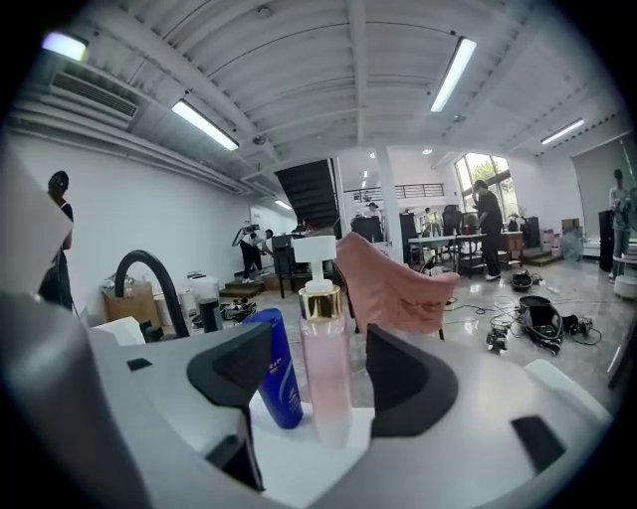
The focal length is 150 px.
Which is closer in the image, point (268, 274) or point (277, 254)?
point (277, 254)

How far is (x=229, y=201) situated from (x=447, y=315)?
507.8cm

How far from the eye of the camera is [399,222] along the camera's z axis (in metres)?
2.528

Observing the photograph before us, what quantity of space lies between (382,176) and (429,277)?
8.400ft

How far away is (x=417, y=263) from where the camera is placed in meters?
2.646

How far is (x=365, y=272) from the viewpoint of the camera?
743 mm

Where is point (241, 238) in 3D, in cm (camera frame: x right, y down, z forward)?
(-186.5, -32.3, 337.3)

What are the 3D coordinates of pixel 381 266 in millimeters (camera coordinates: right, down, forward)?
(297, 73, 679)

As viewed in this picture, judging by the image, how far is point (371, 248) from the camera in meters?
0.672

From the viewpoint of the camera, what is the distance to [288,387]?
0.494 feet

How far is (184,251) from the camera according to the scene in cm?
239.1

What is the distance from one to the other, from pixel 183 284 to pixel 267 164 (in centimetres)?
320.5

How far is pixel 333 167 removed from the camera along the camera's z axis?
331.8 cm

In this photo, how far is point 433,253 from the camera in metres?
2.596

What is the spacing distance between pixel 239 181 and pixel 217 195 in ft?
2.215

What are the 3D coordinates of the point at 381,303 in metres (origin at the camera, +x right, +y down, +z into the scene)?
(0.329, 0.275, 0.733)

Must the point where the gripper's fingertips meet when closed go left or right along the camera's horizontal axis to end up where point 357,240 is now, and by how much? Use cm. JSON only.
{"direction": "right", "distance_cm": 18.7}

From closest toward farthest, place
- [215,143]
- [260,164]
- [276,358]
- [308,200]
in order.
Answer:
1. [276,358]
2. [215,143]
3. [260,164]
4. [308,200]

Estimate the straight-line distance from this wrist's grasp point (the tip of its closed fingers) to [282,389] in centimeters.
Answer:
12.9

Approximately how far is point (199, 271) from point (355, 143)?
13.708 ft

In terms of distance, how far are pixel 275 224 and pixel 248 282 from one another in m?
3.232

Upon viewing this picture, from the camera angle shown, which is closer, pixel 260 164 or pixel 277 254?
pixel 277 254

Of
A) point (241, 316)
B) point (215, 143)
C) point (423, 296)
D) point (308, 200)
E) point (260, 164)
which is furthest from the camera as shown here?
point (308, 200)

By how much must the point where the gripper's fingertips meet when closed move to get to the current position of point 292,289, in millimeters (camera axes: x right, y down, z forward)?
(-536, 722, 2851)

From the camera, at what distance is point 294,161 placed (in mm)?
2978

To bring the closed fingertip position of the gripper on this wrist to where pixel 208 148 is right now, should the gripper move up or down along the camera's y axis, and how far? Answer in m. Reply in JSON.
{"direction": "up", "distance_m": 2.068}
